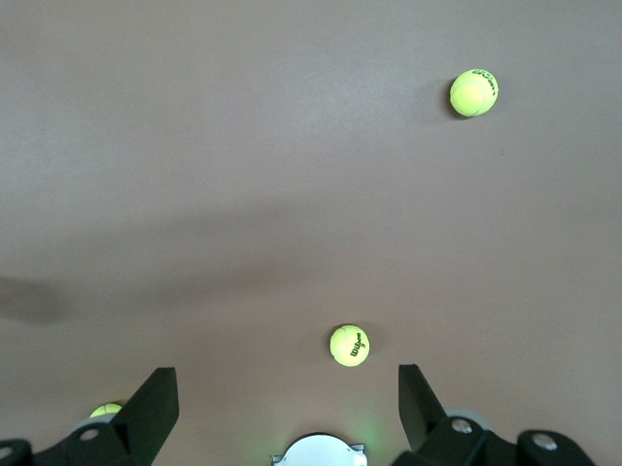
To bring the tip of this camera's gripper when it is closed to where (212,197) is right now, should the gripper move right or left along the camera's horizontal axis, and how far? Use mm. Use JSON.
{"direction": "left", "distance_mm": 155}

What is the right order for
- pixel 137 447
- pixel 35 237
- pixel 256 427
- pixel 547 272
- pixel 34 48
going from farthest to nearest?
pixel 256 427, pixel 547 272, pixel 35 237, pixel 34 48, pixel 137 447

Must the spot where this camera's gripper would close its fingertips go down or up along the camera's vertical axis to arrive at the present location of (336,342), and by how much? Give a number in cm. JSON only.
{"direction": "down", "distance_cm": 12.6}

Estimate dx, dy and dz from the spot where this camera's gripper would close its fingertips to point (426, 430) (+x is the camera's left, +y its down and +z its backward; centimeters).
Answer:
(-4.6, 0.1, 4.8)

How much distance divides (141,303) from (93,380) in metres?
0.185

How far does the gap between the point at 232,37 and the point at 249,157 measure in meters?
0.180

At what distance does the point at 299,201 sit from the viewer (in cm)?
62.6

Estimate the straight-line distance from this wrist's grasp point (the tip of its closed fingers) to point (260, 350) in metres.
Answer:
0.554

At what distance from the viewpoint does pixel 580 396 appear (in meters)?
0.734

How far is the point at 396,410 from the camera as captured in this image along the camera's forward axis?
0.727 m

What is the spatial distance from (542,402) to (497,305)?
23.9 cm

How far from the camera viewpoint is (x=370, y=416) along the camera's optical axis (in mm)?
729

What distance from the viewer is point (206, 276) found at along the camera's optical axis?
65.1 cm

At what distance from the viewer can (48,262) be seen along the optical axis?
0.636 m

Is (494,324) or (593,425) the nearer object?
(494,324)

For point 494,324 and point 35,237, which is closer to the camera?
point 35,237

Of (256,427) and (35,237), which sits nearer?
(35,237)

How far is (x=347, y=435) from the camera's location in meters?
0.738

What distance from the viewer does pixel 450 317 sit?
68.5 centimetres

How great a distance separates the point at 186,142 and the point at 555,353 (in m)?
0.770

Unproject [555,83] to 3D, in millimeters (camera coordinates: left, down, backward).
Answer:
(-386, -240, -593)

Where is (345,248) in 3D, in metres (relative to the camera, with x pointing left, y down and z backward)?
(-0.055, 0.023, -0.647)

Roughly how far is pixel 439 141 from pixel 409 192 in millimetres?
95

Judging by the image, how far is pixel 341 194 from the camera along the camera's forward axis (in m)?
0.625

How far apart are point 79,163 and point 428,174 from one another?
56.7cm

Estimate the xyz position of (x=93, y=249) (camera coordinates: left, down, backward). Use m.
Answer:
(0.372, 0.025, -0.633)

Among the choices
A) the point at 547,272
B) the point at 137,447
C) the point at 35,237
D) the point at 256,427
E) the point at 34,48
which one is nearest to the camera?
the point at 137,447
